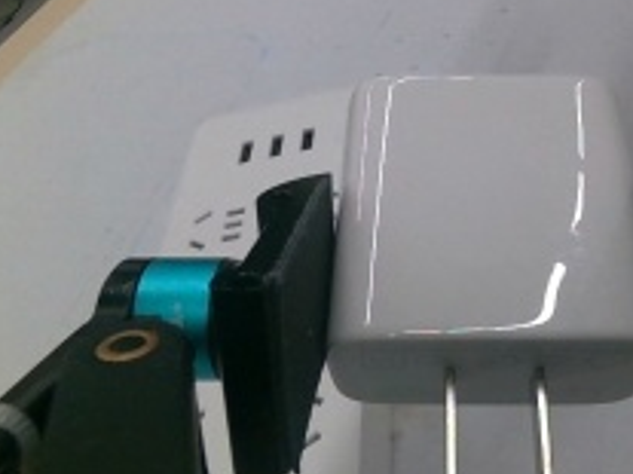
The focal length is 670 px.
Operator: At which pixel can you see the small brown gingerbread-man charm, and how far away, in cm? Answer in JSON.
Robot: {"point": null, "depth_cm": null}
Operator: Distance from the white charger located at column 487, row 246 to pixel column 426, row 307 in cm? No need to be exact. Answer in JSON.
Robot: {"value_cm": 1}
